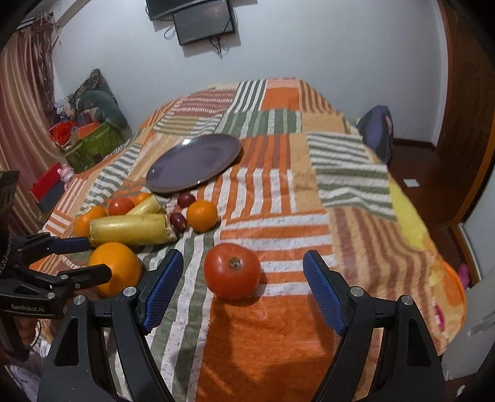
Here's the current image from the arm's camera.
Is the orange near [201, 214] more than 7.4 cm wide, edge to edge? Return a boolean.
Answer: false
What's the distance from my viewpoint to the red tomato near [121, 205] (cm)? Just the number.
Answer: 24.5
